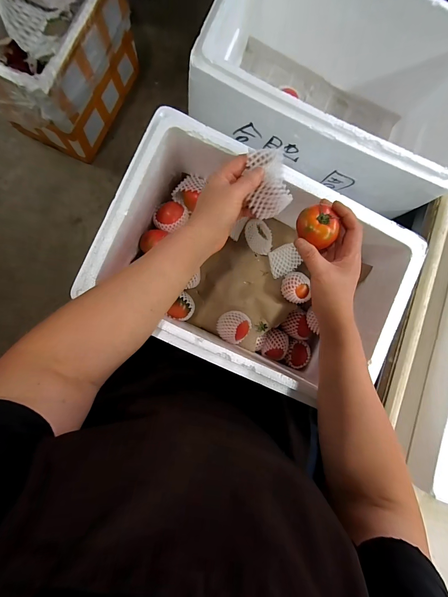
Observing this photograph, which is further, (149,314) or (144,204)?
(144,204)

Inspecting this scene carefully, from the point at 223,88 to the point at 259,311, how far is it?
367 mm

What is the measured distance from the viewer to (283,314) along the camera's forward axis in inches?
20.92

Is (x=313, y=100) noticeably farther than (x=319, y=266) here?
Yes

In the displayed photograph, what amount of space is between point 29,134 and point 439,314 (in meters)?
1.497

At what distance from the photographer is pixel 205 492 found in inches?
7.93

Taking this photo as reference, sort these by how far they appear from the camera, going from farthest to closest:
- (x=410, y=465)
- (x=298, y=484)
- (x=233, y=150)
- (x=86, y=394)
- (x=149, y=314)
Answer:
(x=410, y=465) → (x=233, y=150) → (x=149, y=314) → (x=86, y=394) → (x=298, y=484)

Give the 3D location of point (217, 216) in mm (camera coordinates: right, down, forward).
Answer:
(-8, -101, 341)

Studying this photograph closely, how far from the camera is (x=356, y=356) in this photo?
358 mm

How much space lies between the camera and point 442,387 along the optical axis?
0.421 meters

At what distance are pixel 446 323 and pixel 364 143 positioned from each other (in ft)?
1.040

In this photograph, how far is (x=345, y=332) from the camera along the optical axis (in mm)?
353

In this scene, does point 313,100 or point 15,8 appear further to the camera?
point 15,8

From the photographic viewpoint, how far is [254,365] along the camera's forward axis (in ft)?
1.258

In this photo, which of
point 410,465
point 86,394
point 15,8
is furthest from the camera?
point 15,8

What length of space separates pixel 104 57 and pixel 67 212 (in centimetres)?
56.8

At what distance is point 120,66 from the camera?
1.070 m

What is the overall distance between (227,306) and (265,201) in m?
0.216

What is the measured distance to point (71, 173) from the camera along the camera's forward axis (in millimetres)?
1130

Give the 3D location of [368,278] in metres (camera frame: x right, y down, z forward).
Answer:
(0.256, -0.035, 0.489)

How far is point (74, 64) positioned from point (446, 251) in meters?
1.125

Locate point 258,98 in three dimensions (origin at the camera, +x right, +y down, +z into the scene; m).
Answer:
(0.051, -0.296, 0.408)

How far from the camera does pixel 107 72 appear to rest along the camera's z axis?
1003 millimetres
